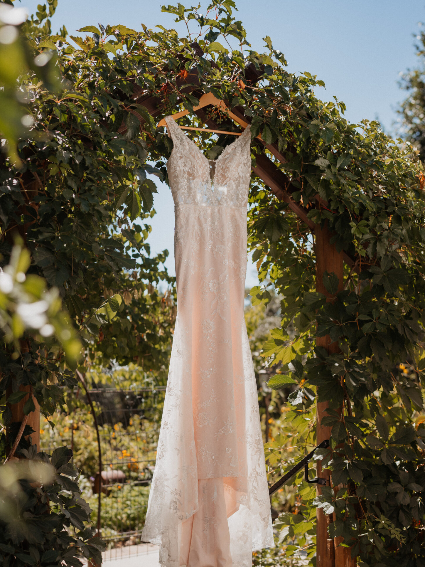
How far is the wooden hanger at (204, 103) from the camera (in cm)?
197.0
